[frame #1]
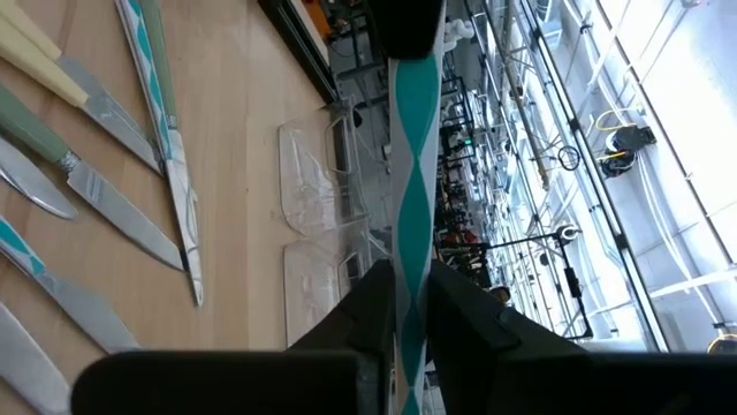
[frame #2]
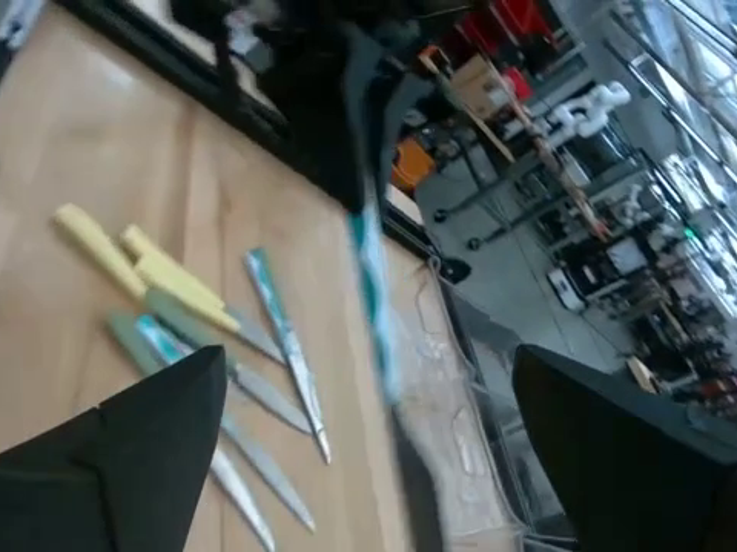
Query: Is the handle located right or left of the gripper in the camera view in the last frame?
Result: Left
